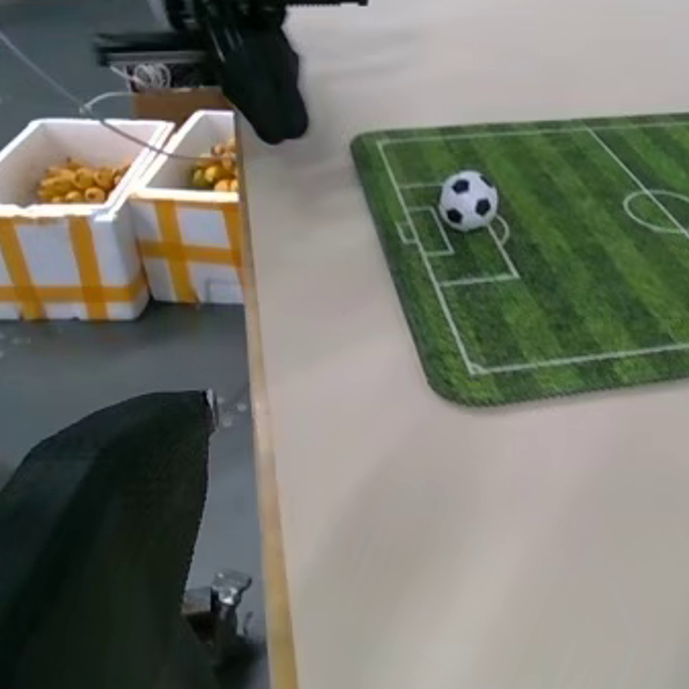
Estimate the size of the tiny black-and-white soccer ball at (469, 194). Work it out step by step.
True span: about 2.2 cm
Endpoints: (469, 170), (469, 230)
Span in pixels = 230 - 170 = 60 px
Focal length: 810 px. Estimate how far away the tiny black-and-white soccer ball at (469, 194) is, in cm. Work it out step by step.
Depth = focal length * true span / span in pixels = 810 * 2.2 / 60 = 29.7 cm
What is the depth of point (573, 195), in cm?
33.0
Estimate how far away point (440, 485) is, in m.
0.203
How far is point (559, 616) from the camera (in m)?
0.172
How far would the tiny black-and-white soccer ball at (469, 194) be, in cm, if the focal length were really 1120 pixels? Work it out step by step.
Depth = focal length * true span / span in pixels = 1120 * 2.2 / 60 = 41.1 cm
